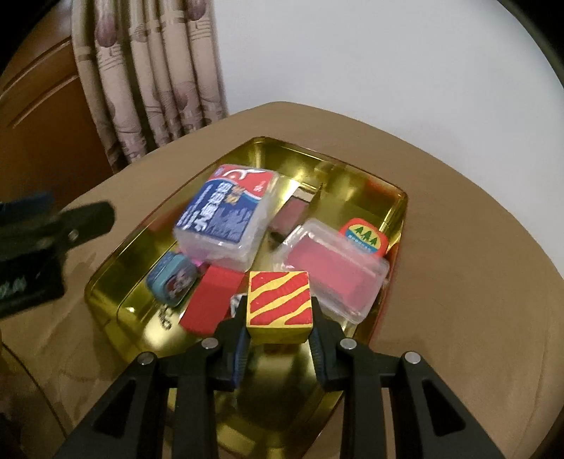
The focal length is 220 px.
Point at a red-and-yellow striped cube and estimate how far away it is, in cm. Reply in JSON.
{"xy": [278, 304], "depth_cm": 10.3}
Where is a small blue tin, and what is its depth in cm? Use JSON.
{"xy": [172, 279], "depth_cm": 13.8}
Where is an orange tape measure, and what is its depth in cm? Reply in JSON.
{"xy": [365, 238], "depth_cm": 16.6}
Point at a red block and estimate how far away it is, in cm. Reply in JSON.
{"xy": [213, 304], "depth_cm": 14.0}
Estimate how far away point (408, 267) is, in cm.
18.5
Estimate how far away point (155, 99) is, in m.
0.51
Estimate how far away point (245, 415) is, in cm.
11.4
